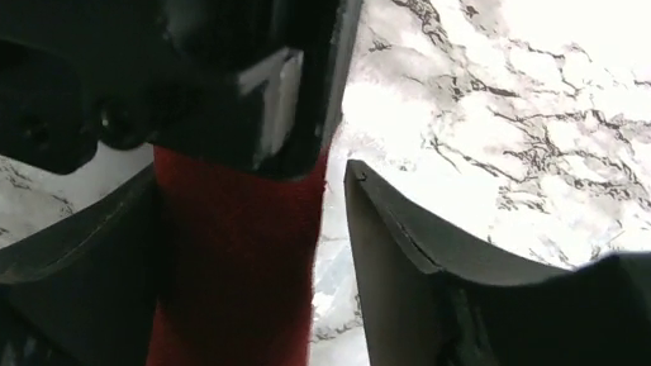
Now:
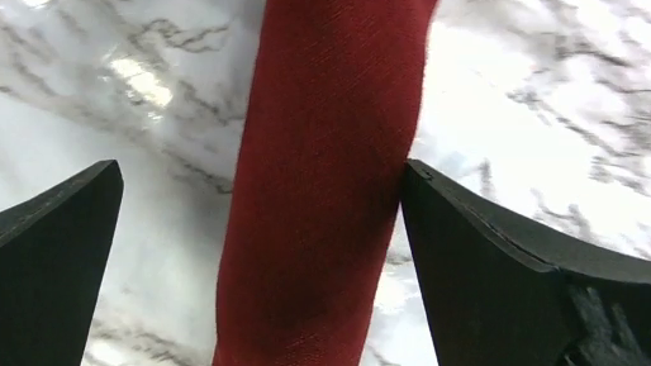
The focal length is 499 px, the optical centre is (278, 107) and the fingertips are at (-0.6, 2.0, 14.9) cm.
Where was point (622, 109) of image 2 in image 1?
[518, 137]
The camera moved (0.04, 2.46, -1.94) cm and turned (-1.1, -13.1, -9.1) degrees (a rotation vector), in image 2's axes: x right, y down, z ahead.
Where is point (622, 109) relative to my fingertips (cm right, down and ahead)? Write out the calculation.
In image 1: (518, 137)
Lens distortion: small
With the camera's turn undone = (518, 137) rotated by (1.1, 13.1, 9.1) degrees = (669, 185)
Parallax in y = 185 - 109 = 76 px
Pixels from centre = 185 - 107 = 78 px
Depth = (focal length * move down - pixels from centre * move ahead) / parallax = (499 * 2.46 - 78 * (-1.94)) / 76 = (1227.54 - (-151.32)) / 76 = 1378.86 / 76 = 18.1 cm
Right of the camera ~ 12.6 cm
Down from the camera ~ 0.1 cm
Offset = (right, down, depth) - fingertips = (12.6, 0.1, 18.1) - (-0.6, 2.0, 14.9) = (13.2, -1.9, 3.2) cm
If I closed now, would that point be between the fingertips? no
